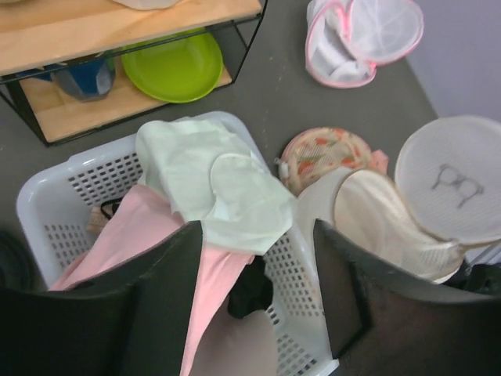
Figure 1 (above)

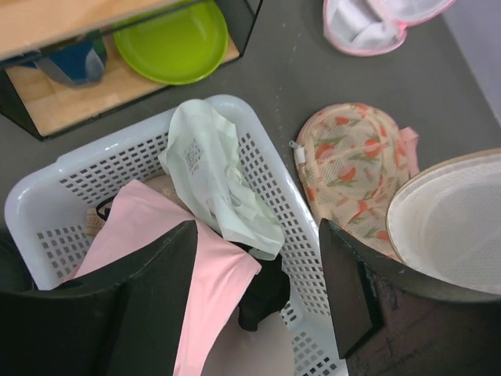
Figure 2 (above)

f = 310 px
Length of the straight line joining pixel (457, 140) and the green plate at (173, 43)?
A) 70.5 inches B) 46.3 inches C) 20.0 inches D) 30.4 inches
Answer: C
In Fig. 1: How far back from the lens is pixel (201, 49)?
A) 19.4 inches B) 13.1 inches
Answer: A
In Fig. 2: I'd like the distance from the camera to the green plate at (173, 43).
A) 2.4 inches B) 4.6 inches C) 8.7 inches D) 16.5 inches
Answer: D
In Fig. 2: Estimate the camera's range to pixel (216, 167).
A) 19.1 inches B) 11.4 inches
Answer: B
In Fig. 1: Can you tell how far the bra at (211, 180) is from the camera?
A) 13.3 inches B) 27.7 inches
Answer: A
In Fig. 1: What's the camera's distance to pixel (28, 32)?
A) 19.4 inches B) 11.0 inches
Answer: B
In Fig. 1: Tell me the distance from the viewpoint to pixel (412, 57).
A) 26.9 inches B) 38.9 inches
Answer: A
